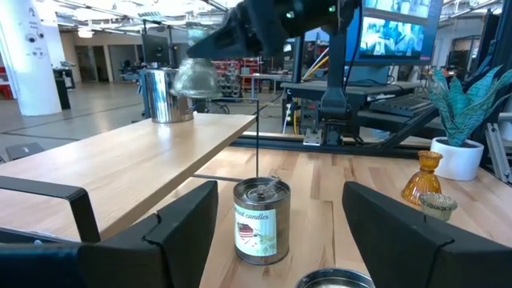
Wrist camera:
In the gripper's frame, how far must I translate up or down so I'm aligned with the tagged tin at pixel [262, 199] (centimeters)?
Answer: Shift 11.0 centimeters down.
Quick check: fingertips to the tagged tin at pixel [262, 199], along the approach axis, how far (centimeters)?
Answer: 17.5 centimeters along the approach axis.
